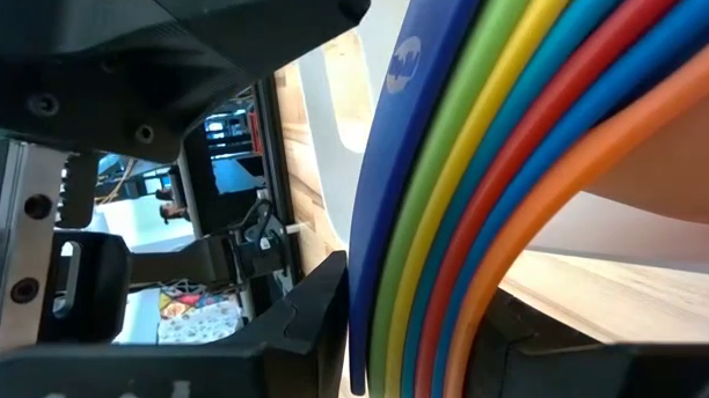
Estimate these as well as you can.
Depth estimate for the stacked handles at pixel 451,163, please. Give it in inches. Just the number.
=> 2.6
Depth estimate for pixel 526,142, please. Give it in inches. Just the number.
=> 2.4
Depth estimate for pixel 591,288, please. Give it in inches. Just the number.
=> 5.8
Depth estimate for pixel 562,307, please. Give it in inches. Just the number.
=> 6.4
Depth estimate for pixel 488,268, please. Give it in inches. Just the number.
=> 2.8
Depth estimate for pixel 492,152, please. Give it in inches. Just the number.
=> 2.5
